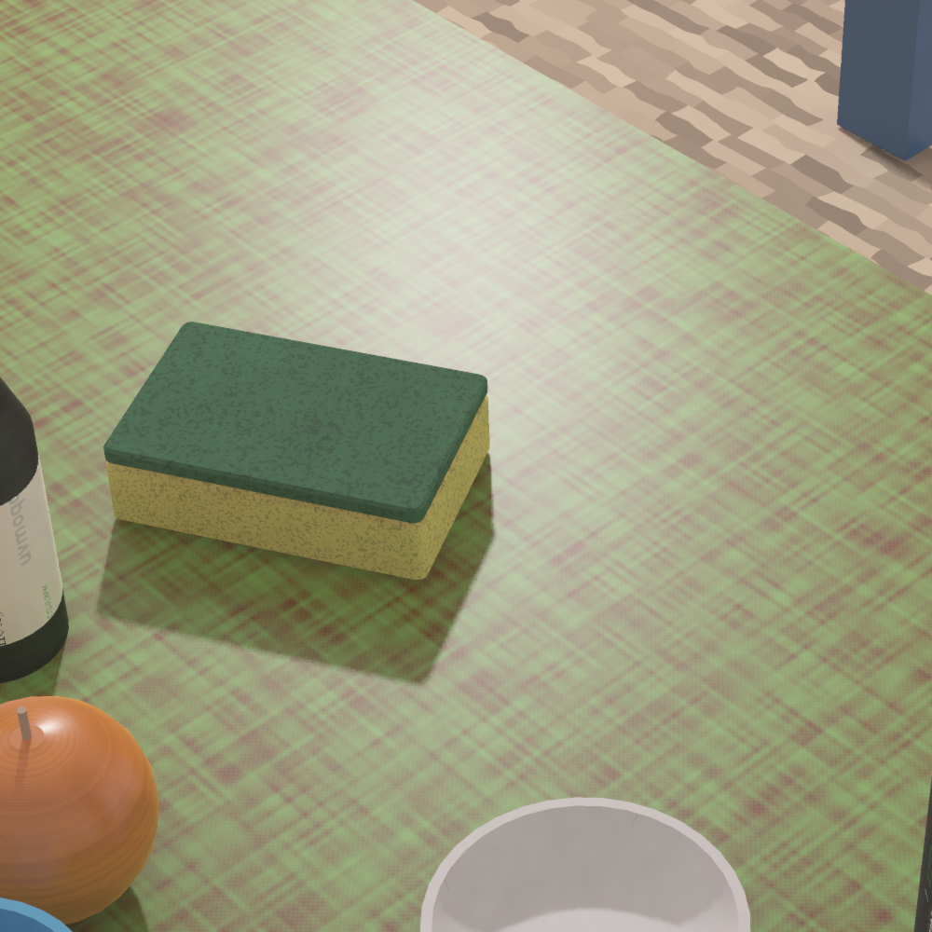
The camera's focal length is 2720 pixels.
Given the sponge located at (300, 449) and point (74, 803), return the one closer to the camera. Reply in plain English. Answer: Point (74, 803) is nearer.
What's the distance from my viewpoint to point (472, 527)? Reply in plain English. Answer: It's about 84.4cm away.
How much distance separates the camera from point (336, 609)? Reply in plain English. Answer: Looks like 81.8cm.
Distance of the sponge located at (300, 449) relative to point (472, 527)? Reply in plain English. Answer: Around 6.0cm.
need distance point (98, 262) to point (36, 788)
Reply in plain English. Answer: Roughly 30.2cm.
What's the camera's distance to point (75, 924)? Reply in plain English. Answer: Roughly 73.0cm from the viewpoint.
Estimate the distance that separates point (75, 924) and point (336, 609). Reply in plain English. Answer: They're about 13.6cm apart.
